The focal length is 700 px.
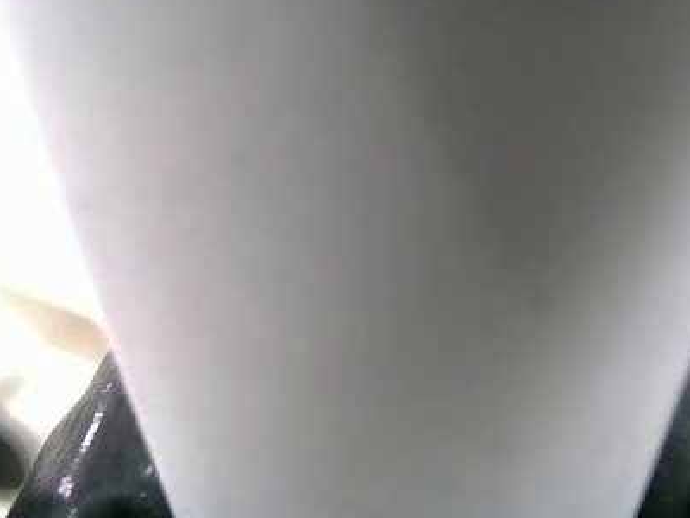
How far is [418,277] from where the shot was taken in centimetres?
5.1

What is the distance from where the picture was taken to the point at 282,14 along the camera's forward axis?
4.2cm

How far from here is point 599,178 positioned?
0.048m

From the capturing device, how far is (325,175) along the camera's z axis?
4.8 centimetres

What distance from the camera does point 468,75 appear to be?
44 mm

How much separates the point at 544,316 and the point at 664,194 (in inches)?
0.48

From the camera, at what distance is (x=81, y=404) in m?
0.063

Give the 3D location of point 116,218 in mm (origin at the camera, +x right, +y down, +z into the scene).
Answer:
(-18, -3, 54)

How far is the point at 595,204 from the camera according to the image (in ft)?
0.161

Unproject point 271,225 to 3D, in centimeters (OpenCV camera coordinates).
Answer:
(-0.5, -0.2, 5.0)

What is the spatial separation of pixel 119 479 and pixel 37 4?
0.038 m

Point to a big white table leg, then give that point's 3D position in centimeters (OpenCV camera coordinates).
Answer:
[416, 209], at (0.5, -0.3, 4.8)

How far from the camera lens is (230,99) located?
45 mm
